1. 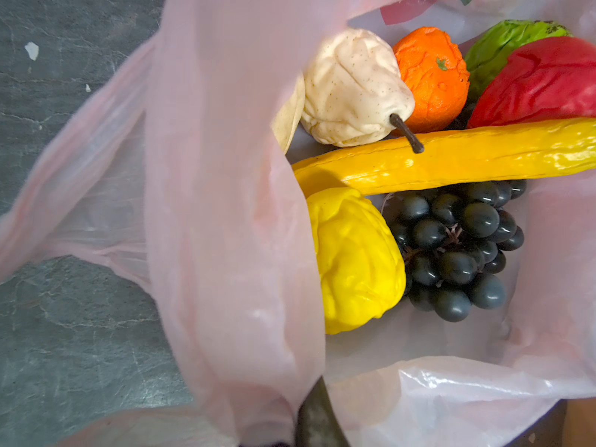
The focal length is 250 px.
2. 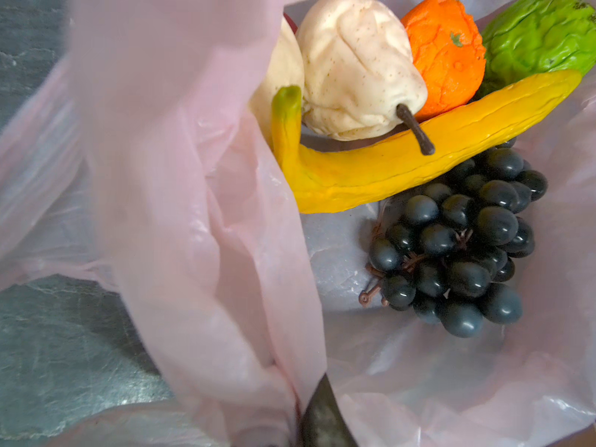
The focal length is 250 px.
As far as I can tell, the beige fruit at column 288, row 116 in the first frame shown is 11.3 cm from the camera.
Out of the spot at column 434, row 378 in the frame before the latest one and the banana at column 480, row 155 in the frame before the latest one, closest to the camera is the spot at column 434, row 378 in the frame before the latest one.
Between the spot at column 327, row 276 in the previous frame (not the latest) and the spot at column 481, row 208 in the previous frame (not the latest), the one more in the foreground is the spot at column 327, row 276 in the previous frame (not the latest).
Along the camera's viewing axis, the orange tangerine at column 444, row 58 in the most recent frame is 13.6 cm out.
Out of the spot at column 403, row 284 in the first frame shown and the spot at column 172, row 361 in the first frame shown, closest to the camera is the spot at column 403, row 284 in the first frame shown.
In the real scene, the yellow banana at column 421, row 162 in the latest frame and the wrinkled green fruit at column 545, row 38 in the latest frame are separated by 11.6 cm, point to point.
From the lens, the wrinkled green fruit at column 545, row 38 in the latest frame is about 15.5 cm away.
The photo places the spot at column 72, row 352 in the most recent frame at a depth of 11.5 cm.
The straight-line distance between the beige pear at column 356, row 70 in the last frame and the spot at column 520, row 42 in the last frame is 14.2 cm.
